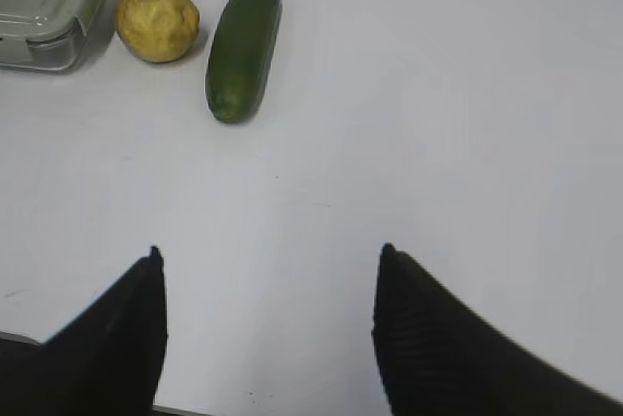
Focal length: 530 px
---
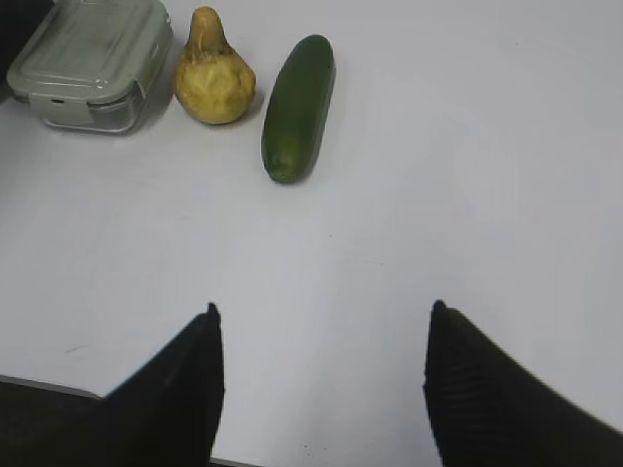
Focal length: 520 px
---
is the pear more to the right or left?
left

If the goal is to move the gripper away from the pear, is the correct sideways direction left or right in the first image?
right

